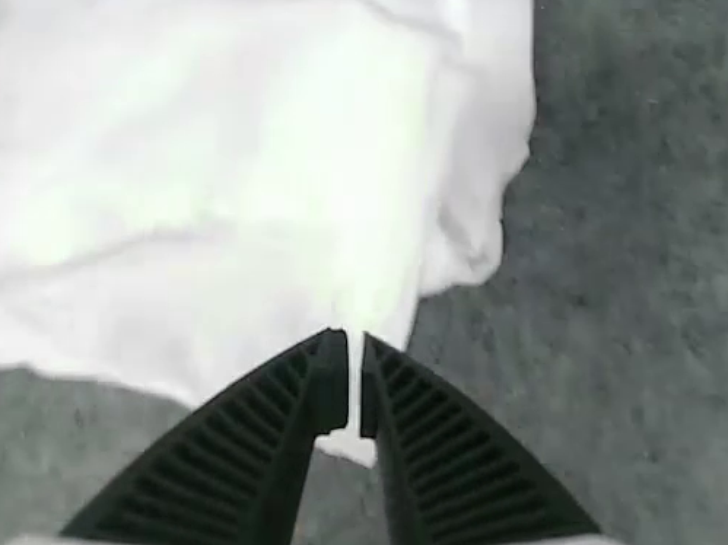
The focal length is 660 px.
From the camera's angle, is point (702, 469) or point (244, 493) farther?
point (702, 469)

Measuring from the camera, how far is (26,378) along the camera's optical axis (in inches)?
9.57

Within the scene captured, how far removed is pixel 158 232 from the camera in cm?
22.5

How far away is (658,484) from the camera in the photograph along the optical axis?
0.241m

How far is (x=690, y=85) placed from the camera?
0.748 feet

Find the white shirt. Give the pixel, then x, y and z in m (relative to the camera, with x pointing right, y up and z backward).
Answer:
(216, 153), at (-0.049, 0.040, -0.220)

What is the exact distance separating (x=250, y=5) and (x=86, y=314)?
0.384 ft

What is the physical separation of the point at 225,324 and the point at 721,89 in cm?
19.4

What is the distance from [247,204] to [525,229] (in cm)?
9.9

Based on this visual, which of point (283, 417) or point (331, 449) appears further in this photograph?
point (331, 449)

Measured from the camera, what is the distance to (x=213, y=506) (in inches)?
3.42

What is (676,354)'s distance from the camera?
23.8 cm

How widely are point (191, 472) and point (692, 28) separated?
225mm

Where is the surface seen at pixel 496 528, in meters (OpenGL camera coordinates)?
(0.017, -0.032, -0.083)

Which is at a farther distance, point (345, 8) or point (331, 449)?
point (331, 449)

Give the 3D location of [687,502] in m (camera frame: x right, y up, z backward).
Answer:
(0.119, -0.084, -0.242)

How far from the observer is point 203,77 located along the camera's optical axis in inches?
8.48

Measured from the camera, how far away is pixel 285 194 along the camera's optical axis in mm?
223
